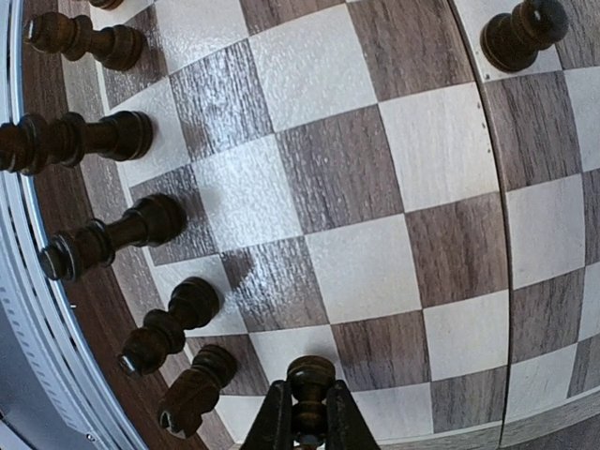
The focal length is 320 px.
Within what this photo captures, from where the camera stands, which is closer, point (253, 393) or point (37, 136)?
point (37, 136)

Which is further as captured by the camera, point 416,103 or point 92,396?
point 92,396

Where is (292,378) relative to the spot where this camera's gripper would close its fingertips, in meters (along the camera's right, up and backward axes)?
(-0.005, 0.007, 0.002)

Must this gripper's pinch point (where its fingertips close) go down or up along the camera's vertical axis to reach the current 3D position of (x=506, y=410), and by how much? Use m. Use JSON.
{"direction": "down", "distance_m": 0.018}

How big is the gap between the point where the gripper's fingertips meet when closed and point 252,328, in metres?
0.03

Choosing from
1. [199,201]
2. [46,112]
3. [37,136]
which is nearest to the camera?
[37,136]

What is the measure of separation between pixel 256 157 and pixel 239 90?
0.82 inches

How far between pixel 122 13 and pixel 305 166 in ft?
0.30

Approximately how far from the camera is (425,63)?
0.240ft

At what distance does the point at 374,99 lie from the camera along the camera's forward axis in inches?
3.11

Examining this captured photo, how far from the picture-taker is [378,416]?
104mm

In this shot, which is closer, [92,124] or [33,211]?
[92,124]

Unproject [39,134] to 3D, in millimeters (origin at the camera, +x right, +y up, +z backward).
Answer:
(-62, 21, -55)

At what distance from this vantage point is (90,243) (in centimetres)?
6.8

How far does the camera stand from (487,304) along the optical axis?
0.09 metres

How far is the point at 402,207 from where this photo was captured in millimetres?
84

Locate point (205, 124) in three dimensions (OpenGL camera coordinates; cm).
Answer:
(-3.0, 3.0, -9.1)

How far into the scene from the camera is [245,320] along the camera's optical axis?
0.10m

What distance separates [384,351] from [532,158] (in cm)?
7.4

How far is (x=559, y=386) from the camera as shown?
8.5 centimetres

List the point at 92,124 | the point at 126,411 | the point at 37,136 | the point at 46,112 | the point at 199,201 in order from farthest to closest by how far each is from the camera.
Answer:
the point at 126,411, the point at 46,112, the point at 199,201, the point at 92,124, the point at 37,136

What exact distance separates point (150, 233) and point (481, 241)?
3.85 inches

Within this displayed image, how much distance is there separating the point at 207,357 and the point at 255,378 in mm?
20

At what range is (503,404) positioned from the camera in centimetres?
9.2

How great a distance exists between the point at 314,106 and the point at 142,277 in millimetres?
89

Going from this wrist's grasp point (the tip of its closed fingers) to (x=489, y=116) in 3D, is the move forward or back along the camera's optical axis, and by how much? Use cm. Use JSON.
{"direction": "back", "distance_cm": 2.0}

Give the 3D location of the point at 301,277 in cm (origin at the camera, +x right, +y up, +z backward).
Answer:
(-0.1, -1.7, -9.6)
